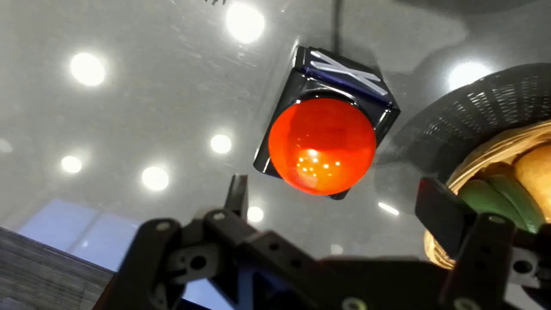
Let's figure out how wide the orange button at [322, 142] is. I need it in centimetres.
Somewhere near 8.8 centimetres.

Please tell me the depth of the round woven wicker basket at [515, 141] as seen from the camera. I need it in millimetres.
About 272 millimetres from the camera.

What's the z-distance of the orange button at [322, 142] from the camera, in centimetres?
Estimated at 24.2 centimetres.

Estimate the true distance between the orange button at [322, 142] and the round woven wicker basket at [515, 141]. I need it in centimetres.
Estimated: 17.3 centimetres.

